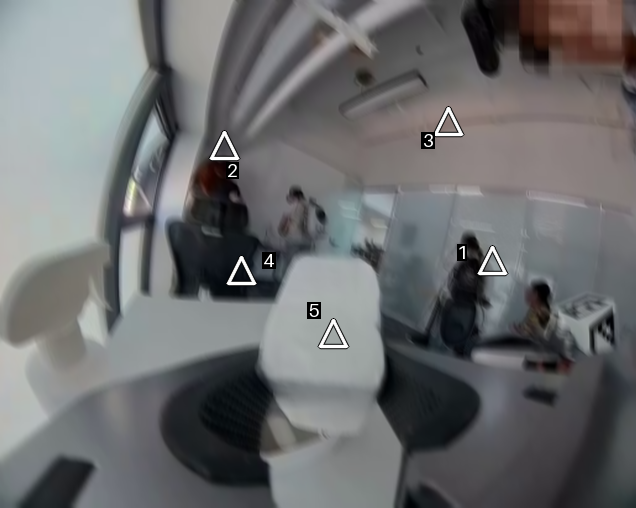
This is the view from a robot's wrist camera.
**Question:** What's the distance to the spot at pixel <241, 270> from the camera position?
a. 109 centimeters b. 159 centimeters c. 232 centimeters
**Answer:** a.

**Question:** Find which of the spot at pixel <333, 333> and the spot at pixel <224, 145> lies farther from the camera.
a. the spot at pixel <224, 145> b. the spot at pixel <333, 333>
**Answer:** a.

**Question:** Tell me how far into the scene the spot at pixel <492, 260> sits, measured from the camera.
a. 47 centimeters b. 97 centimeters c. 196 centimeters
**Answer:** c.

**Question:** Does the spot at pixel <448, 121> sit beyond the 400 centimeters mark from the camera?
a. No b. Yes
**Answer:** a.

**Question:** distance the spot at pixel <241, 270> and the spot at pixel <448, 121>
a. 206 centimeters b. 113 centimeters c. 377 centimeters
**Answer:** c.

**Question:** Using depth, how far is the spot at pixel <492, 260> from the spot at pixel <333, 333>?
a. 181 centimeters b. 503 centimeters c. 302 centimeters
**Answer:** c.

